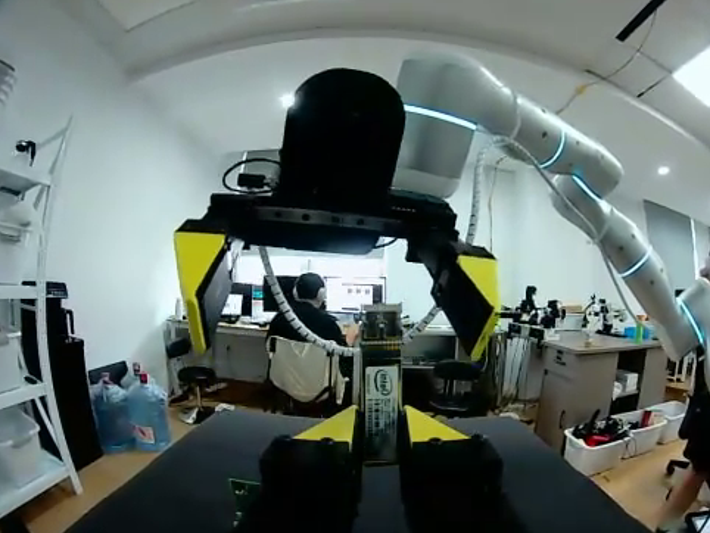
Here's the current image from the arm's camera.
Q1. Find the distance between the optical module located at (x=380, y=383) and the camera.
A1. ~9.8 centimetres

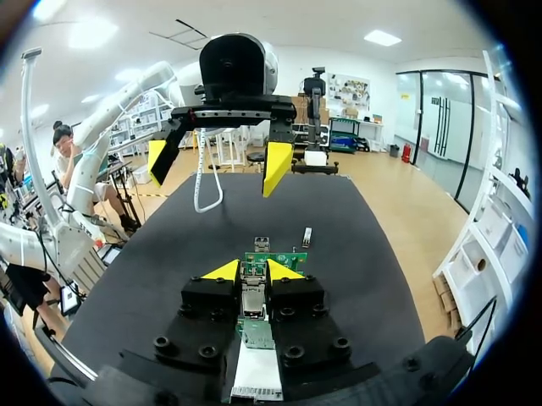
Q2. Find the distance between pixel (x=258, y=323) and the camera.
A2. ~11.6 centimetres

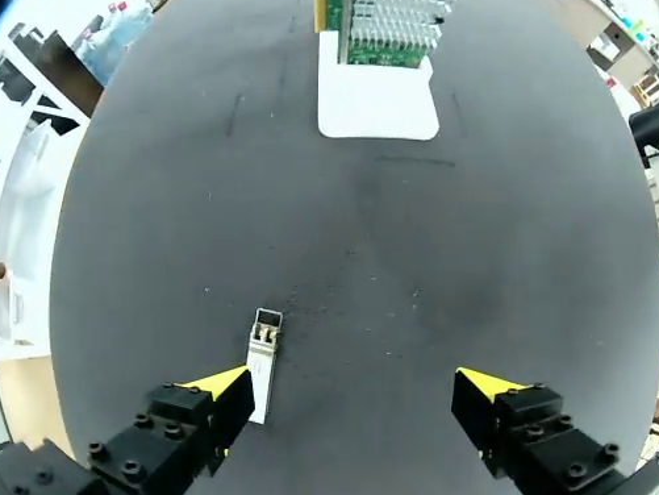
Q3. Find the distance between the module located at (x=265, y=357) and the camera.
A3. ~13.6 centimetres

